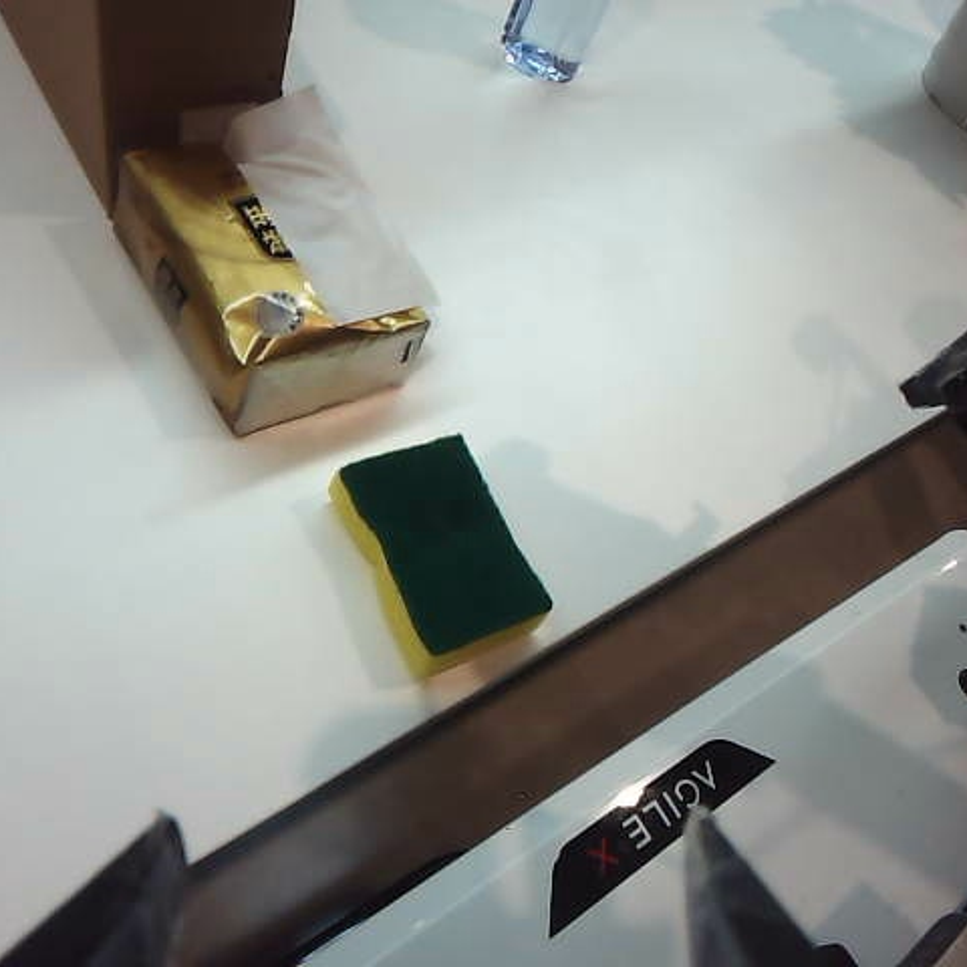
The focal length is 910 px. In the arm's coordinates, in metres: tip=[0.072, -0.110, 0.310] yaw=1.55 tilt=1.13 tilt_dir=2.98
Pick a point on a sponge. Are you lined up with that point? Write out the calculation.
Sponge: at (442, 550)
Where the gripper would land if it went straight down: below the image
Gap right in the image ≈ 0.050 m
Gap up in the image ≈ 0.194 m
Image right, in the arm's axes = (cos(yaw), sin(yaw)) = (cos(1.55), sin(1.55)) = (0.021, 1.000)
Image up, in the arm's axes = (-sin(yaw), cos(yaw)) = (-1.000, 0.021)
Move = gap right × image right + gap up × image up = 0.050 × (0.021, 1.000) + 0.194 × (-1.000, 0.021) = (-0.193, 0.054) m
Target = tip + move = (0.072, -0.110) + (-0.193, 0.054) = (-0.121, -0.056) m
Length of the move = √((-0.193)² + 0.054²) = 0.200 m
Lined up (within 0.02 m)? 0.200 ≥ 0.02, so no
